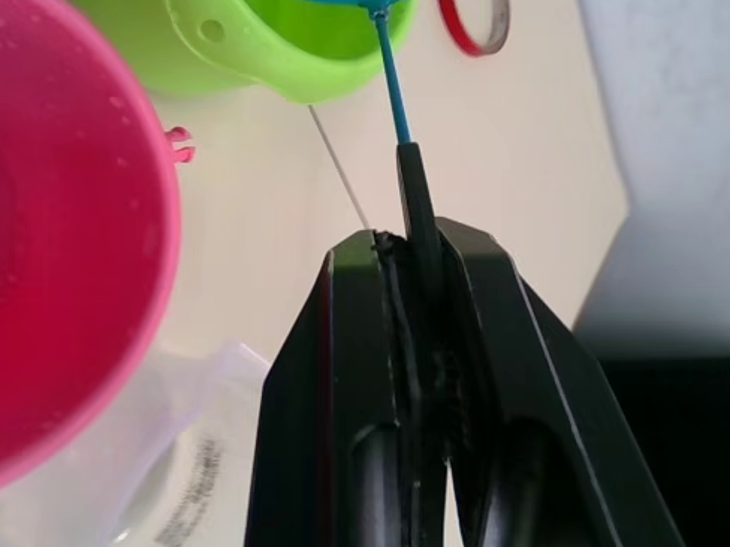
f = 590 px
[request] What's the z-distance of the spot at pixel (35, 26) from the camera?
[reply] About 12.4 centimeters
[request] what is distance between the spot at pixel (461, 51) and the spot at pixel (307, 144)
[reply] About 17.3 centimeters
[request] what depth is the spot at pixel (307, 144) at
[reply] About 30.6 centimeters
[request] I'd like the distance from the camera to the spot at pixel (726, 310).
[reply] About 76.2 centimeters
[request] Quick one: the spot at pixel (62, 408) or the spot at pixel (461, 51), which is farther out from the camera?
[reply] The spot at pixel (461, 51)
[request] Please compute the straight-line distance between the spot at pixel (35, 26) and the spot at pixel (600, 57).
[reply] About 62.9 centimeters
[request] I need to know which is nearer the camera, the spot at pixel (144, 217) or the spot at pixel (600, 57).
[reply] The spot at pixel (144, 217)
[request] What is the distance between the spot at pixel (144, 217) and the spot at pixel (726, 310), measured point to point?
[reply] About 80.7 centimeters
